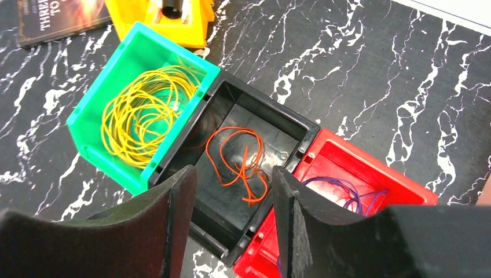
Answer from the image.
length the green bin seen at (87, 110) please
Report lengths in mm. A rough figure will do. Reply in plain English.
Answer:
The true length of the green bin seen at (87, 110), not its pixel size, is 182 millimeters.
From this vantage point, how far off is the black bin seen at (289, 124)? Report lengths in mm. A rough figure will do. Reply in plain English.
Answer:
The z-distance from the camera to the black bin seen at (289, 124) is 273 millimeters.
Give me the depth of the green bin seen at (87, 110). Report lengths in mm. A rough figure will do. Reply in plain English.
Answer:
The depth of the green bin seen at (87, 110) is 286 millimeters.
